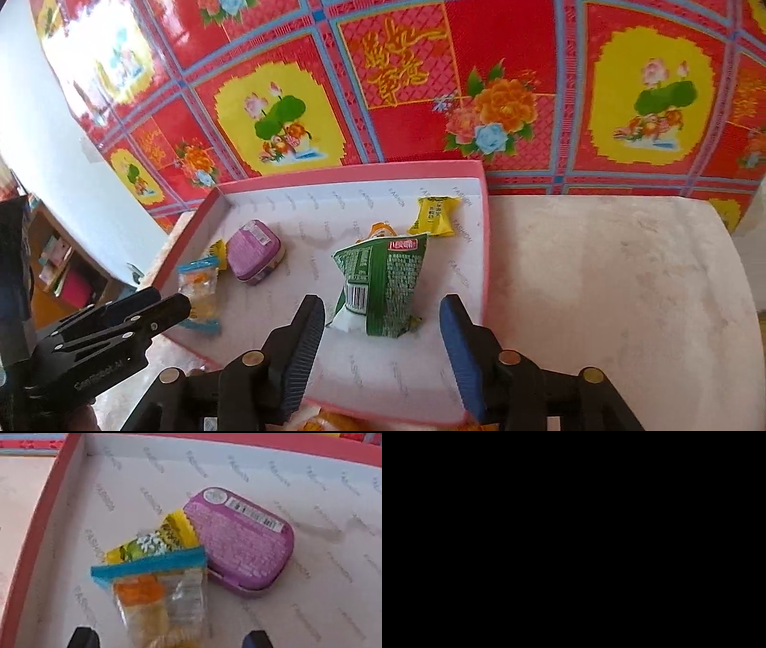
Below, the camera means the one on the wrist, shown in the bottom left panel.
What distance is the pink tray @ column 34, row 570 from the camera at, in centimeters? It's roughly 16.0 centimeters from the lens.
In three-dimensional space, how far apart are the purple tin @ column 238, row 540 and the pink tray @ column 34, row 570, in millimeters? They're about 95 millimeters apart.
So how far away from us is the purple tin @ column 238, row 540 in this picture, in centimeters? 17.9 centimeters.
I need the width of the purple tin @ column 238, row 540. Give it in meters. 0.053 meters or so.
